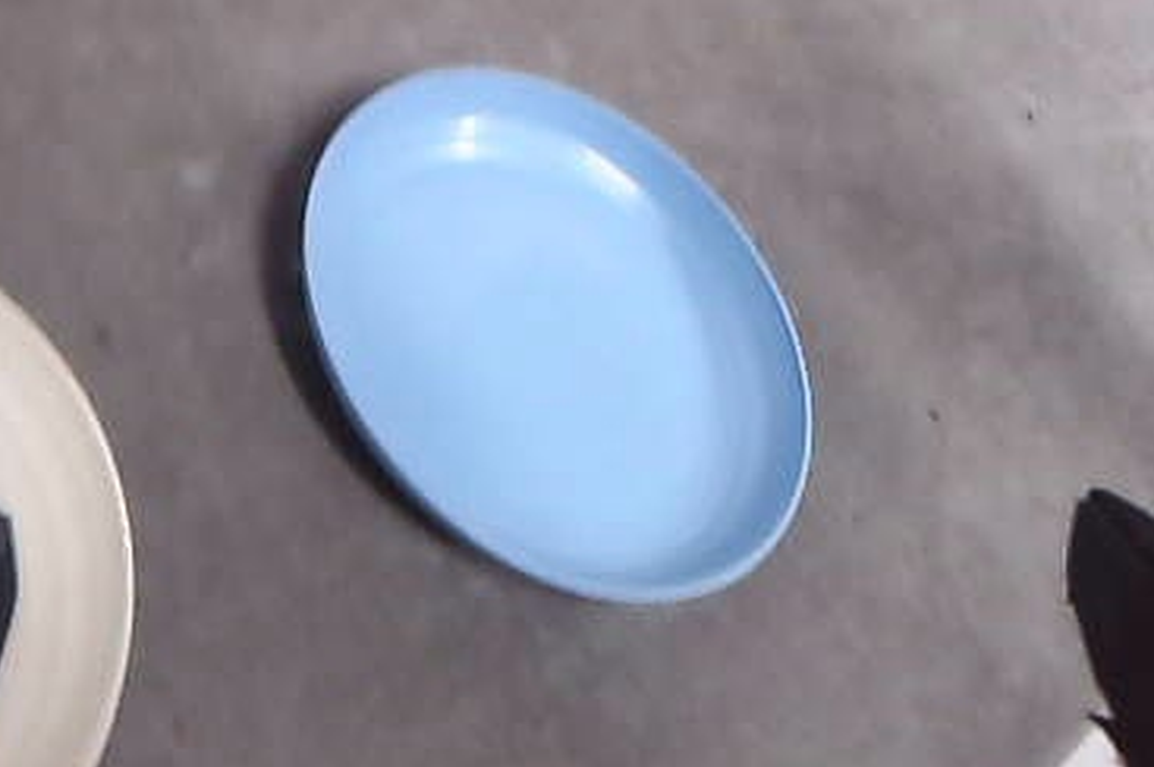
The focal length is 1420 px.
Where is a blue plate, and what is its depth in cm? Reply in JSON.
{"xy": [558, 334], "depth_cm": 49.6}
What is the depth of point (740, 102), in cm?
64.9
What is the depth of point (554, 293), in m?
0.506
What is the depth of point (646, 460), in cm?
48.7
